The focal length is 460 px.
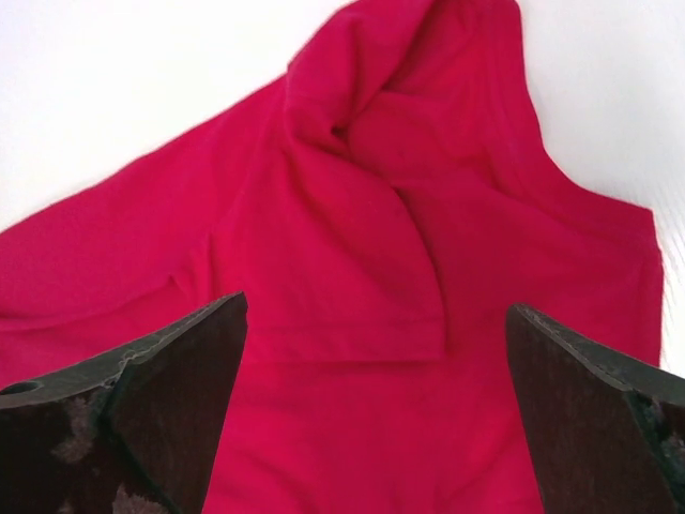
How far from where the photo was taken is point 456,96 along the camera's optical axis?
0.255m

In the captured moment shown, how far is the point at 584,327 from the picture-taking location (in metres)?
0.228

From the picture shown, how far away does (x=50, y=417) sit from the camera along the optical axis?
0.066 meters

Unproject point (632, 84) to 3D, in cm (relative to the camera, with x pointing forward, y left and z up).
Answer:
(22.6, -15.0, 9.0)

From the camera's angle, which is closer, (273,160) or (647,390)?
(647,390)

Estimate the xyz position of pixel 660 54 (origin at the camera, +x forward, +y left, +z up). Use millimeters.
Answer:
(221, -162, 104)

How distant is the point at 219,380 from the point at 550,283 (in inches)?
7.05

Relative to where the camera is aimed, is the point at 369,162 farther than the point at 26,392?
Yes

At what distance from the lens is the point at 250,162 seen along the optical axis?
309 mm

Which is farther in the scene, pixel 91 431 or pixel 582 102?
pixel 582 102

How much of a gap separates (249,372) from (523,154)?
0.705ft

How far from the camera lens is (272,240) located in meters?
0.304

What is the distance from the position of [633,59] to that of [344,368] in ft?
0.765

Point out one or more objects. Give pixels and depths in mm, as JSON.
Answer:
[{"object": "bunched sleeve", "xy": [386, 86], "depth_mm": 269}]

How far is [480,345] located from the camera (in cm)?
25.0

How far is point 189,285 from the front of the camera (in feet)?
1.082

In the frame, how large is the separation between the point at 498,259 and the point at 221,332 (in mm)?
167

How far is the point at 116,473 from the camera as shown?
82 millimetres
